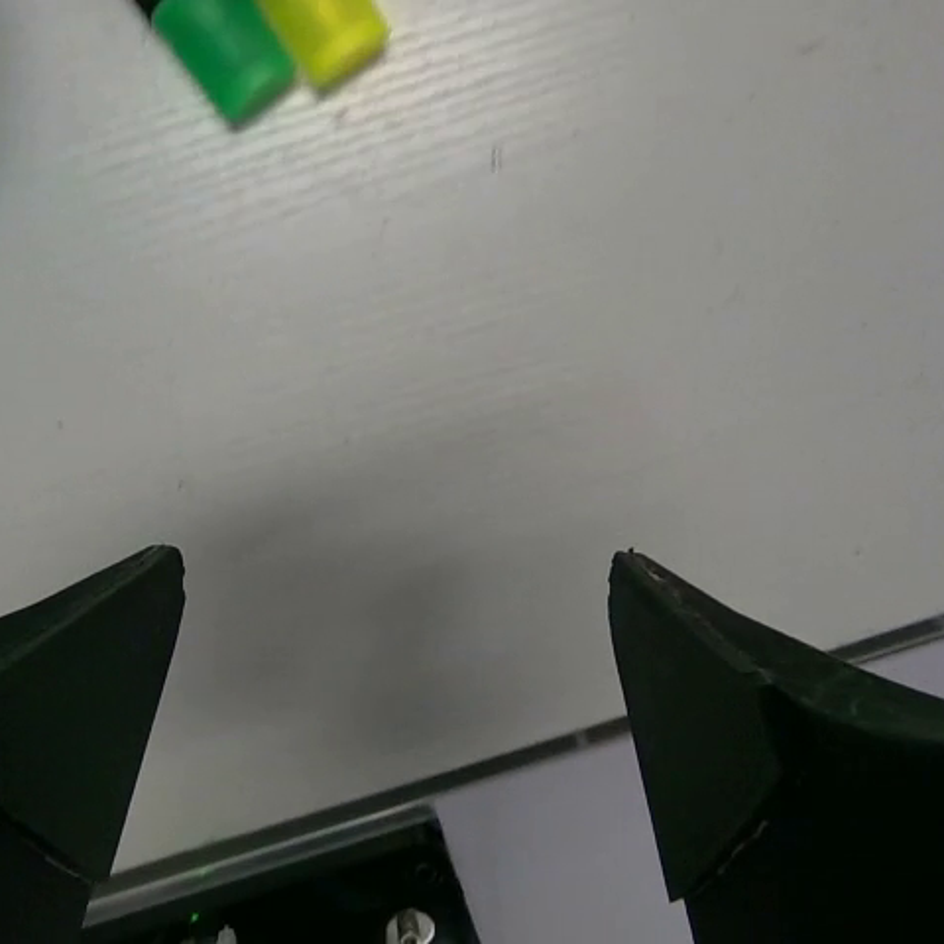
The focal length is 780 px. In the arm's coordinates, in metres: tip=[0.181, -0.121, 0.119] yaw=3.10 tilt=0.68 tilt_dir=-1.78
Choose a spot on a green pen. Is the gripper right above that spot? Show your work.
Green pen: pixel (223, 40)
Where the gripper would land: (362, 459)
Gap right in the picture ≈ -0.036 m
Gap up in the picture ≈ 0.121 m
Picture right, in the arm's axes = (cos(yaw), sin(yaw)) = (cos(3.10), sin(3.10)) = (-0.999, 0.042)
Picture up, in the arm's axes = (-sin(yaw), cos(yaw)) = (-0.042, -0.999)
Move = gap right · picture right + gap up · picture up = -0.036 · (-0.999, 0.042) + 0.121 · (-0.042, -0.999) = (0.031, -0.122) m
Goal = tip + move = (0.181, -0.121) + (0.031, -0.122) = (0.212, -0.243) m
Distance to move = √(0.031² + (-0.122)²) = 0.126 m
Lined up (within 0.02 m)? 0.126 ≥ 0.02, so no
